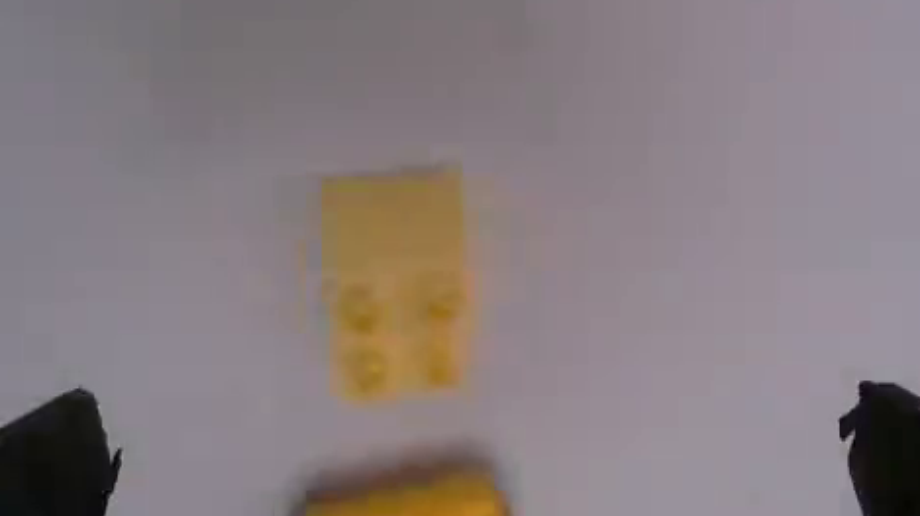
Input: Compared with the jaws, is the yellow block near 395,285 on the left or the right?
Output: left
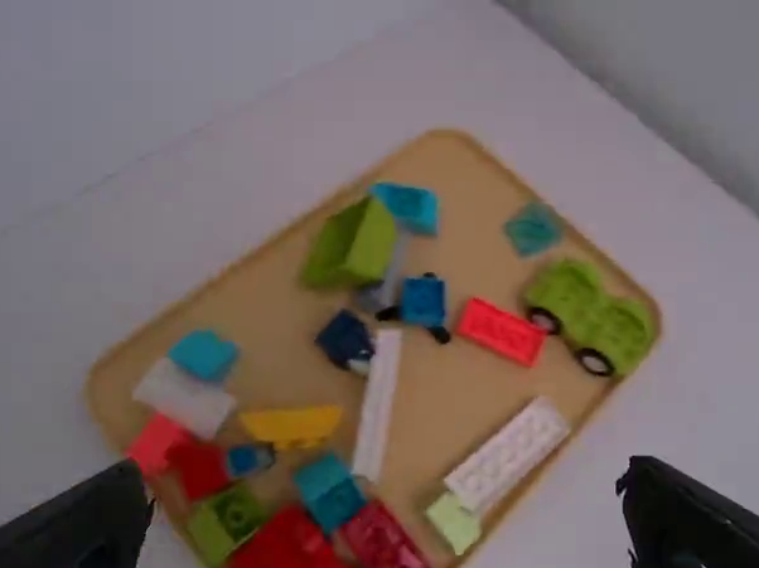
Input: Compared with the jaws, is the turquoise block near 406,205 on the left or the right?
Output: right
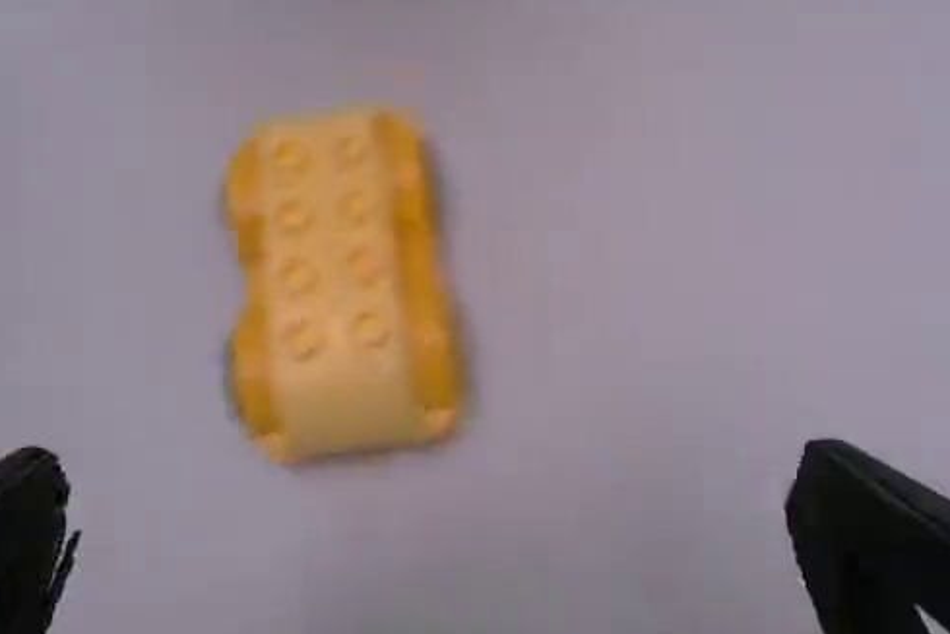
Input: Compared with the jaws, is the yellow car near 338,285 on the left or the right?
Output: left
